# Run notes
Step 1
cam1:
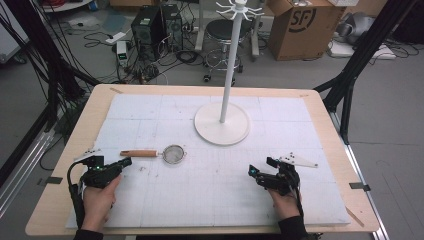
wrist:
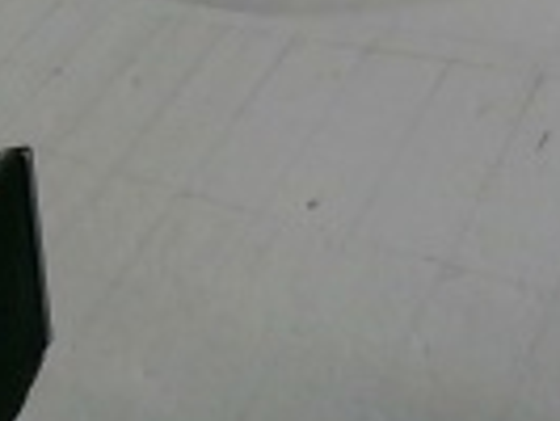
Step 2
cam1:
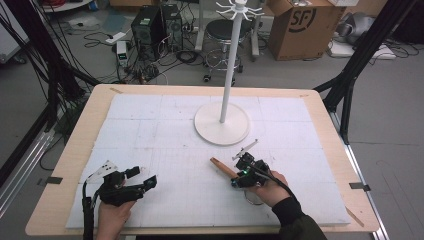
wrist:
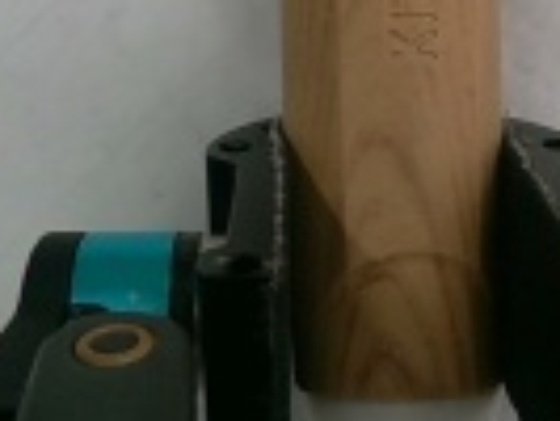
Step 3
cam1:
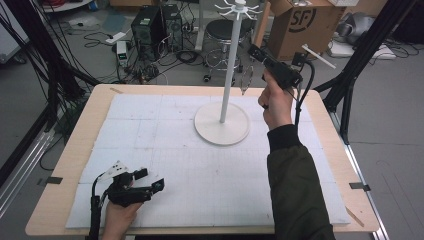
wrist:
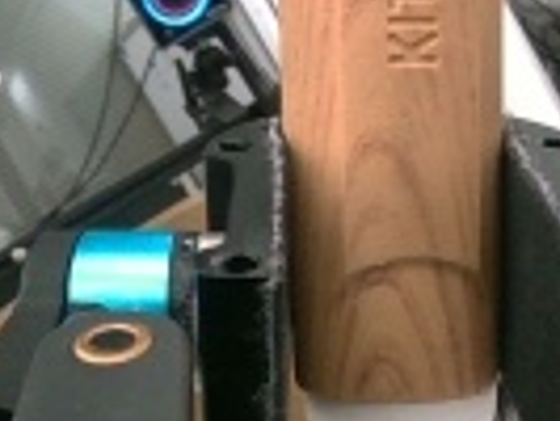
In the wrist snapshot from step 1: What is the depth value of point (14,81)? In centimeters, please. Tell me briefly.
The distance from the camera to point (14,81) is 23.1cm.
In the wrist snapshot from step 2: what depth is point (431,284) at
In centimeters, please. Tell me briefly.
The z-distance from the camera to point (431,284) is 8.2cm.
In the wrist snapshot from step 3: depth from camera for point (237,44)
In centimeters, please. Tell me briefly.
The camera is separated from point (237,44) by 135.9cm.
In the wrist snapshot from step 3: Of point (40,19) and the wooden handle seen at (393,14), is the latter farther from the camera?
nope
